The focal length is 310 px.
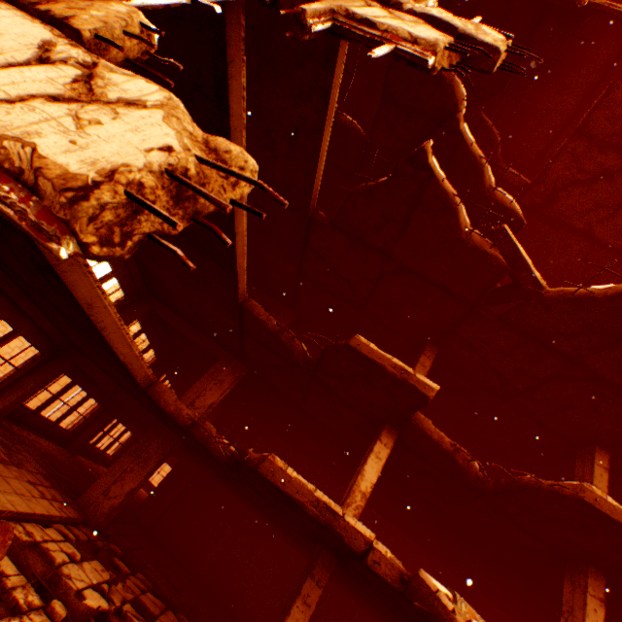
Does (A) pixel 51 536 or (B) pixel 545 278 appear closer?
(A) pixel 51 536

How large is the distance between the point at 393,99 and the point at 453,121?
1.73m

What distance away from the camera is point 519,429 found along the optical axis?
966cm

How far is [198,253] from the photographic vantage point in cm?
780

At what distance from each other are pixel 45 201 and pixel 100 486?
1034 centimetres

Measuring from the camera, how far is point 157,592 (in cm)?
753

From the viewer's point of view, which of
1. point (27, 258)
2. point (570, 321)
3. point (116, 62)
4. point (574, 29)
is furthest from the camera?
point (574, 29)

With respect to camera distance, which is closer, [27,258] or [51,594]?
[27,258]

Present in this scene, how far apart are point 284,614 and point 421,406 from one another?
4.58 m

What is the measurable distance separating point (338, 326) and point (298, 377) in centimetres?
314

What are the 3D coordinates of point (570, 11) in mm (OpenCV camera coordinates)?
(6426, -7411, 7688)

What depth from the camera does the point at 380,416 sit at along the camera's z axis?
7926 mm

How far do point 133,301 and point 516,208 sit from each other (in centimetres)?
1288

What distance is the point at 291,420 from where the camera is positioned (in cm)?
1212

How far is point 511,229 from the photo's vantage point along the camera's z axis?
328 inches

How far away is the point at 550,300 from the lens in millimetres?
6695

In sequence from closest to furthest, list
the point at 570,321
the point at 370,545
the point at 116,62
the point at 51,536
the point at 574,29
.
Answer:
the point at 116,62 → the point at 370,545 → the point at 51,536 → the point at 570,321 → the point at 574,29

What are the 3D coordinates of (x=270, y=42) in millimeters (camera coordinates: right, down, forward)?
(-850, -5660, 6551)

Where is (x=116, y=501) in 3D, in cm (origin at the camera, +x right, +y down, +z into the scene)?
(-517, 507, 825)

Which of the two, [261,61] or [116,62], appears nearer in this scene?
[116,62]

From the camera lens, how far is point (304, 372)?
8867 mm

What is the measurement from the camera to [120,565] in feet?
23.2

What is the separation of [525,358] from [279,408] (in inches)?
325
